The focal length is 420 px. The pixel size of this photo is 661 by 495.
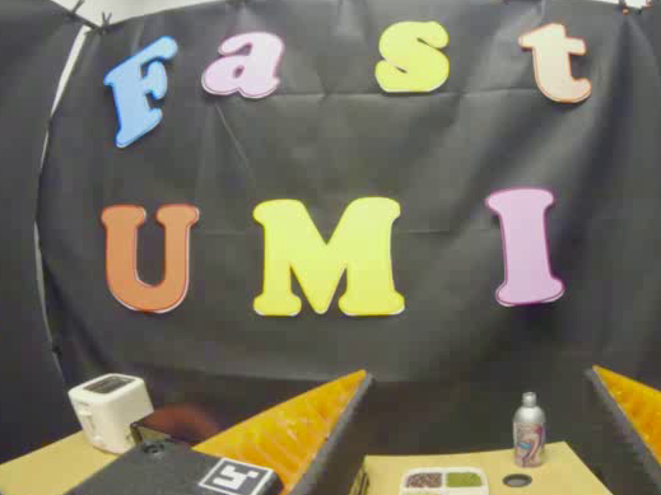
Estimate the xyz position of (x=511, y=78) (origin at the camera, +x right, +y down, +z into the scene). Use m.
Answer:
(0.446, -0.506, 0.916)

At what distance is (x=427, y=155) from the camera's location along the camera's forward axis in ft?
3.14

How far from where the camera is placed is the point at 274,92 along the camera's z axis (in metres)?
1.02

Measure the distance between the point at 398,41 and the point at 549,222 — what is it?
68.0 centimetres

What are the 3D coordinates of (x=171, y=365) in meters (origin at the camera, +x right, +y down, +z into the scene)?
(-0.455, 0.354, 1.015)

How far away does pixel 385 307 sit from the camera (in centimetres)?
93.7

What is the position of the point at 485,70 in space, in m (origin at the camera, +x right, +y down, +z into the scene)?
(0.383, -0.535, 0.943)

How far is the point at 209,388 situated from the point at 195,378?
0.05 metres

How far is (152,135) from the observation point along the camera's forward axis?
105.4 cm

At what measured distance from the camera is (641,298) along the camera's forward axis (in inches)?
32.40

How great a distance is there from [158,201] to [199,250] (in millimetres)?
197

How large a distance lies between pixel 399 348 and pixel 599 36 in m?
1.15

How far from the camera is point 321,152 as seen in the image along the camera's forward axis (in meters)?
1.00

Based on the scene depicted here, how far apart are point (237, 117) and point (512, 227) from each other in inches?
30.03

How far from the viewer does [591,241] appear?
869 mm

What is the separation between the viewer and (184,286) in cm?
101.9

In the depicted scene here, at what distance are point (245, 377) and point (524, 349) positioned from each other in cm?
69.0

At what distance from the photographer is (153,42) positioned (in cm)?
107.7
